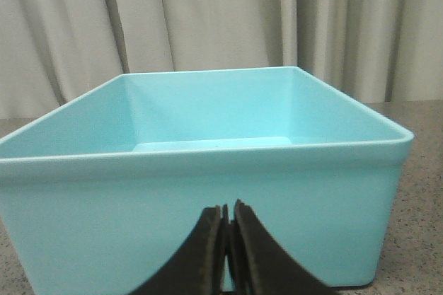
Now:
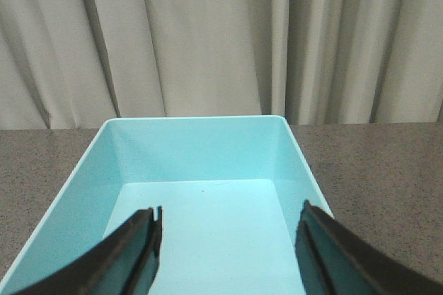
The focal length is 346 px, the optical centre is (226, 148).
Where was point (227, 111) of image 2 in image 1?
hidden
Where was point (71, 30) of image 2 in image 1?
[89, 13]
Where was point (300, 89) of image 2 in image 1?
[312, 68]
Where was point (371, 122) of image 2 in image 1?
[386, 101]
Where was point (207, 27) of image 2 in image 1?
[218, 6]
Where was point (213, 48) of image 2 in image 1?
[224, 26]
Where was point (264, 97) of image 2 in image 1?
hidden
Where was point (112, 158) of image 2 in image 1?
[125, 111]
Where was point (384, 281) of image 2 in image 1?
on the gripper
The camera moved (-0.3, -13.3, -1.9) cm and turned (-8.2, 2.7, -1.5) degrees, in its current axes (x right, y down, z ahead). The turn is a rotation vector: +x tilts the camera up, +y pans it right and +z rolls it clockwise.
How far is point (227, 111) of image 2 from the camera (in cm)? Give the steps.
In image 1: hidden, so can't triangulate
Depth by eye: about 66.9 cm
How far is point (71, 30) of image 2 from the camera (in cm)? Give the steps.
In image 1: (89, 13)
Lens distortion: small
Without the rotation = (89, 13) rotated by (8.2, -2.7, 1.5) degrees = (64, -56)
Parallax in y = -56 - 30 = -86 px
Pixels from centre = -56 - 148 = -204 px
Depth = (focal length * move down - pixels from centre * move ahead) / parallax = (346 * (-13.3) - (-204) * (-1.9)) / (-86) = (-4601.8 - 387.6) / (-86) = -4989.4 / (-86) = 58.0 cm
